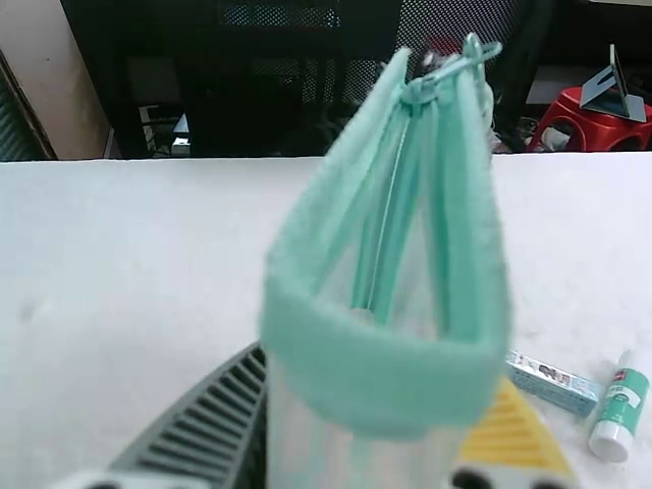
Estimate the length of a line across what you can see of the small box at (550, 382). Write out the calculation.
Physical span ≈ 2.0 cm
Endpoints: (545, 399), (556, 368)
Span in pixels = √((556 - 545)² + (399 - 368)²) = 33 px
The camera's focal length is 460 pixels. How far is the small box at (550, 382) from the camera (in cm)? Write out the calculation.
Depth = focal length × physical span / span in pixels = 460 × 2.0 / 33 = 27.9 cm
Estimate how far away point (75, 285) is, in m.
0.327
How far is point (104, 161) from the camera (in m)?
0.448
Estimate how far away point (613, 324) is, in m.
0.335
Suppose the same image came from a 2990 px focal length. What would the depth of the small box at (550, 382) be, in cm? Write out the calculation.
Depth = focal length × physical span / span in pixels = 2990 × 2.0 / 33 = 181.2 cm
